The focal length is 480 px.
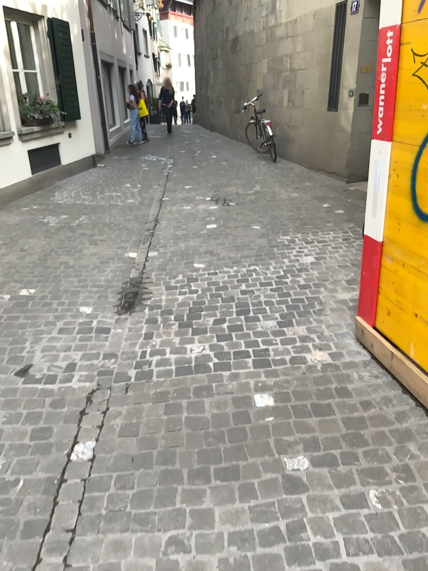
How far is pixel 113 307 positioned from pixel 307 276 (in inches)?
58.5

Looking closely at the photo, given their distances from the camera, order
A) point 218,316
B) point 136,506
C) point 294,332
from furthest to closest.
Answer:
point 218,316 → point 294,332 → point 136,506

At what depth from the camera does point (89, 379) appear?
2.62 meters

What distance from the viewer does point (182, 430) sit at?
2.20 m

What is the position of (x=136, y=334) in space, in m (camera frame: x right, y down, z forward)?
(-0.49, 0.35, 3.06)

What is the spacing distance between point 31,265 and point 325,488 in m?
3.22

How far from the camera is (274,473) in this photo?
193 centimetres

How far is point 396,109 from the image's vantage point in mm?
2178

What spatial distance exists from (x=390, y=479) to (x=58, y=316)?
91.7 inches

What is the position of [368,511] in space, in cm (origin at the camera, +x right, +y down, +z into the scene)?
(56, 84, 173)

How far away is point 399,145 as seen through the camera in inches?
87.4

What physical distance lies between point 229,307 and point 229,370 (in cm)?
75

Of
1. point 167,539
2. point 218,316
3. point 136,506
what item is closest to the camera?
point 167,539

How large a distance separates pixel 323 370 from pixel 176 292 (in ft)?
4.66

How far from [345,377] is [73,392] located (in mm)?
1418

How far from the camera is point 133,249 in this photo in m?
4.52

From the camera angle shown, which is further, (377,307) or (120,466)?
(377,307)

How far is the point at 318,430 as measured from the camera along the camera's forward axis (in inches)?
84.0

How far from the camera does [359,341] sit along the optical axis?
2.76 m

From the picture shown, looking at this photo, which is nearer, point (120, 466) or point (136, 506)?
point (136, 506)

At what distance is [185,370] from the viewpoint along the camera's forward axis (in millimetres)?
2650

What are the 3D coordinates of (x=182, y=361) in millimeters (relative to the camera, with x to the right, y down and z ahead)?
(-173, 468, 2734)

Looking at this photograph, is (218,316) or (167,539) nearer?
(167,539)
